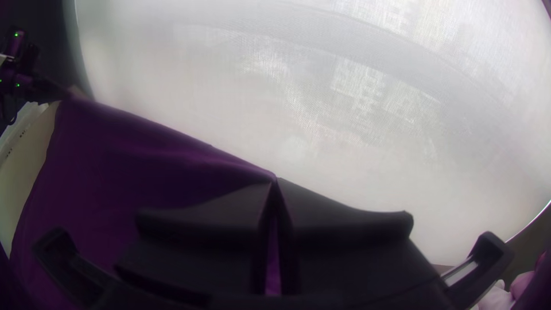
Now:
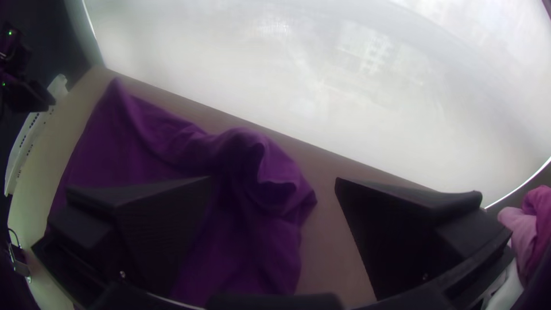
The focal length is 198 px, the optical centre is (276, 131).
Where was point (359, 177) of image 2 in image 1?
hidden
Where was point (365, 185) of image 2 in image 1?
on the gripper
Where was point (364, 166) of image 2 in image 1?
hidden
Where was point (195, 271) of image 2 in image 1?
out of view
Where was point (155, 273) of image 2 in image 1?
on the gripper
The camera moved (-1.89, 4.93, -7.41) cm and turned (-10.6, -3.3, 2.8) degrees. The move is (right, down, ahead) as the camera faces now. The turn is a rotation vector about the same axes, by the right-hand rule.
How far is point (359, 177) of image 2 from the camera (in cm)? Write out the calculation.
Match in image 1: hidden, so can't triangulate
Estimated depth: about 26.6 cm
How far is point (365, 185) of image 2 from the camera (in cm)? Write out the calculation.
Match in image 1: it moves with the camera, so can't triangulate
Estimated depth: about 7.7 cm
